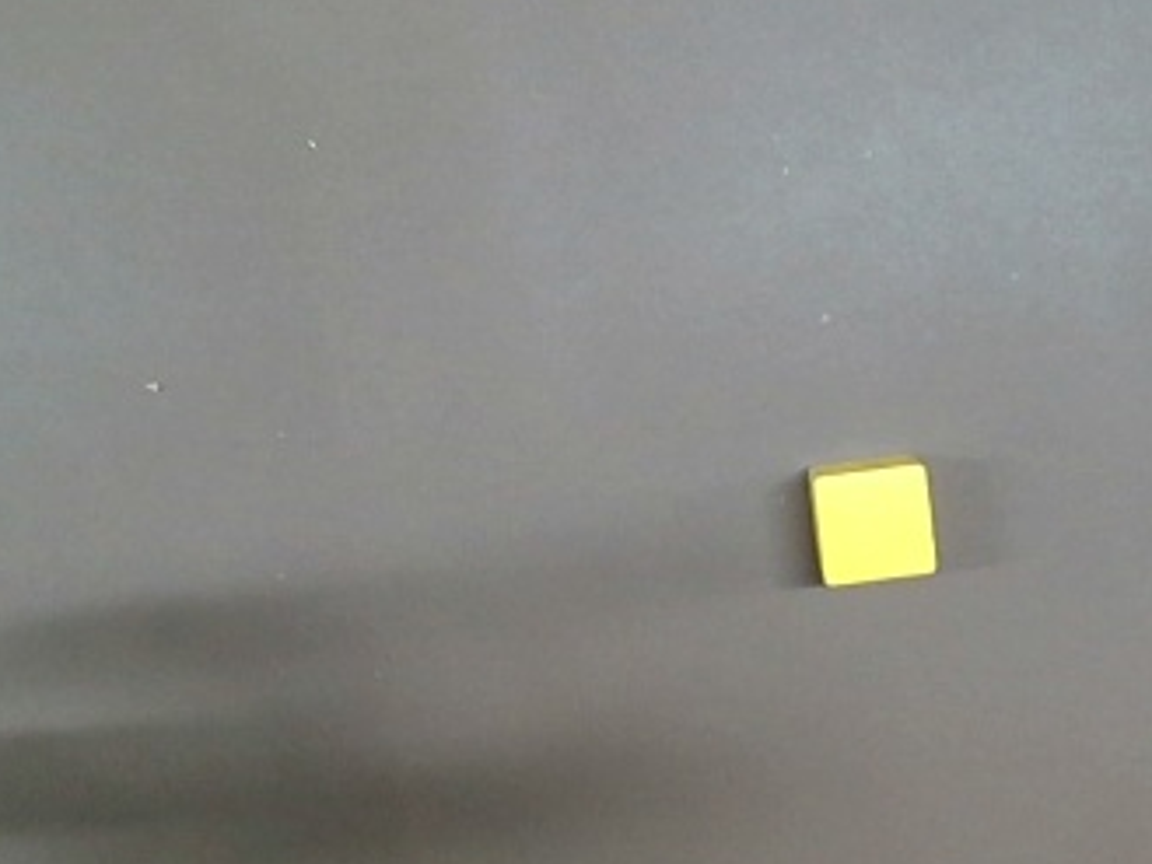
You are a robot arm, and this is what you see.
the small yellow block distance from viewpoint	614mm
width of the small yellow block in scene	50mm
